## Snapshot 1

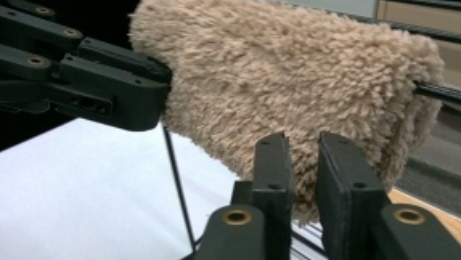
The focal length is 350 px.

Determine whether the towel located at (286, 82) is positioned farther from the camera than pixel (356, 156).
Yep
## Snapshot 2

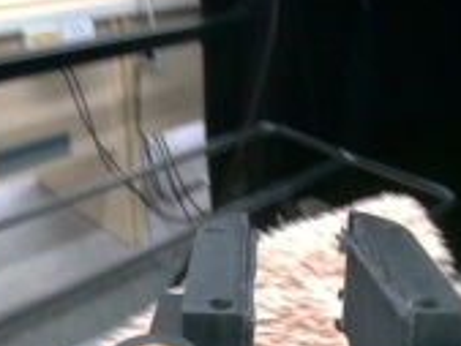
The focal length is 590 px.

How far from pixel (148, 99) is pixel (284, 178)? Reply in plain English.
Estimated: 0.435 m.
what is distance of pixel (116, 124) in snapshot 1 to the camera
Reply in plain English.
It's 0.154 m away.
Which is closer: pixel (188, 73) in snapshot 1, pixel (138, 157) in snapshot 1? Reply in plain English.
It's pixel (188, 73) in snapshot 1.
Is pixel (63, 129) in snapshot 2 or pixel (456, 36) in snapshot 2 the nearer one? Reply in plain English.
The nearer one is pixel (456, 36) in snapshot 2.
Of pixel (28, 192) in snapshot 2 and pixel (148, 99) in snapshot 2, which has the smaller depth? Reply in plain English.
pixel (148, 99) in snapshot 2
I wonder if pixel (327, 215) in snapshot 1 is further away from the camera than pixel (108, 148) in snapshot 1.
Nope
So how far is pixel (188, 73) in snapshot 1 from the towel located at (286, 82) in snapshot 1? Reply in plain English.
That's roughly 0.046 m.
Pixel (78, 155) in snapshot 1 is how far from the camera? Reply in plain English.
Its depth is about 0.550 m.
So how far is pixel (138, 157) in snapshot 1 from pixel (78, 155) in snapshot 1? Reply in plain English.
I get 0.095 m.
